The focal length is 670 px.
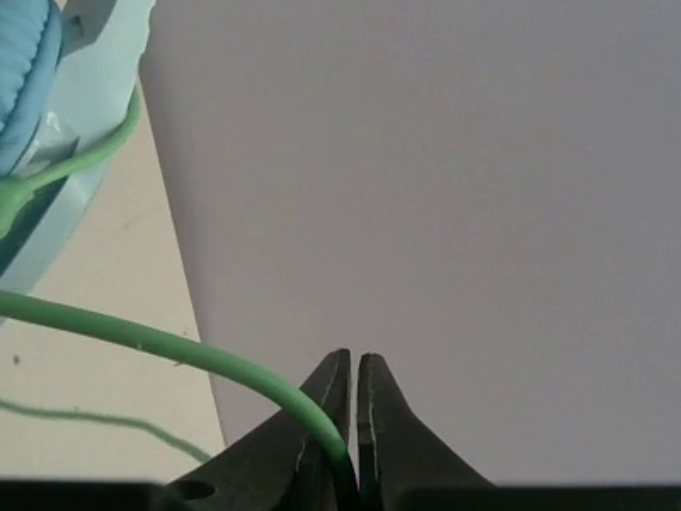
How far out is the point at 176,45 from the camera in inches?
24.82

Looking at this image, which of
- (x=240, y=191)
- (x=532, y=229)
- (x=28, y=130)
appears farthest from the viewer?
(x=240, y=191)

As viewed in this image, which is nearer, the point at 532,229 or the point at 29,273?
the point at 29,273

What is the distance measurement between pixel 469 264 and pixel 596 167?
0.136m

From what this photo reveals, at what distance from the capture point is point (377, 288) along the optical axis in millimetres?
632

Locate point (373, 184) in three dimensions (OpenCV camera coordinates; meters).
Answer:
(0.030, -0.063, 0.599)

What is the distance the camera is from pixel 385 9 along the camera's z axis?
1.795 feet

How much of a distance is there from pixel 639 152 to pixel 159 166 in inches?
17.24

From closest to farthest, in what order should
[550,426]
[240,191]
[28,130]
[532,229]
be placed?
[28,130] < [532,229] < [550,426] < [240,191]

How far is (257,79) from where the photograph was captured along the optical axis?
1.999 ft

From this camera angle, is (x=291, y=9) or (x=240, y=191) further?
(x=240, y=191)

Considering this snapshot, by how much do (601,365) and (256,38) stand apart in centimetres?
41.9

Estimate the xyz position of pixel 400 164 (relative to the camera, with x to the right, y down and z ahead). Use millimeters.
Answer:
(53, -79, 584)

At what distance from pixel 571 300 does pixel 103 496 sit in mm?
573

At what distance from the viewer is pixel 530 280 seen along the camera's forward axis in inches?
22.55

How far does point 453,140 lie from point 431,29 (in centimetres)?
9.0

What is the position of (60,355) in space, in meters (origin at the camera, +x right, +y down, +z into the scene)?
(-0.222, 0.079, 0.538)

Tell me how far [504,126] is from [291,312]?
27.9cm

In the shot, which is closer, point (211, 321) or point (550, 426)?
point (550, 426)

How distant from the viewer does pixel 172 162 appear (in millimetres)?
672

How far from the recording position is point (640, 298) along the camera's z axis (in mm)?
543

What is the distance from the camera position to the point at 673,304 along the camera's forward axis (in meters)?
0.534

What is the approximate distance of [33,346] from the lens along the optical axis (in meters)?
0.514
